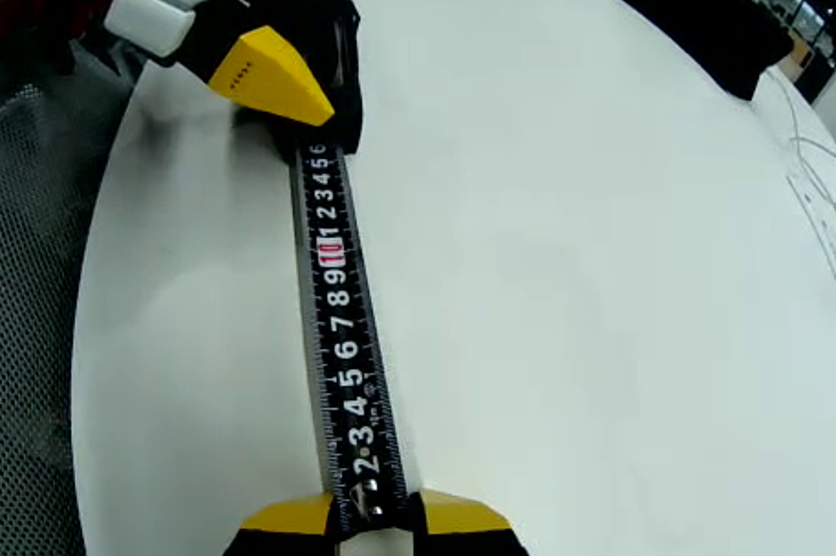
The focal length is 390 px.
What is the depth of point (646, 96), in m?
0.21
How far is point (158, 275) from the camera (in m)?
0.16
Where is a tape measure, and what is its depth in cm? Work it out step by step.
Pixel: (352, 397)
Opposite edges: (307, 343), (376, 331)
Apparent size = √((376 − 307)² + (343 − 331)²) = 70 px
Real size ≈ 2.4 cm
Distance from the camera = focal length × real size ÷ apparent size = 390 × 2.4 ÷ 70 = 13.4 cm
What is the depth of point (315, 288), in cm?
14.0
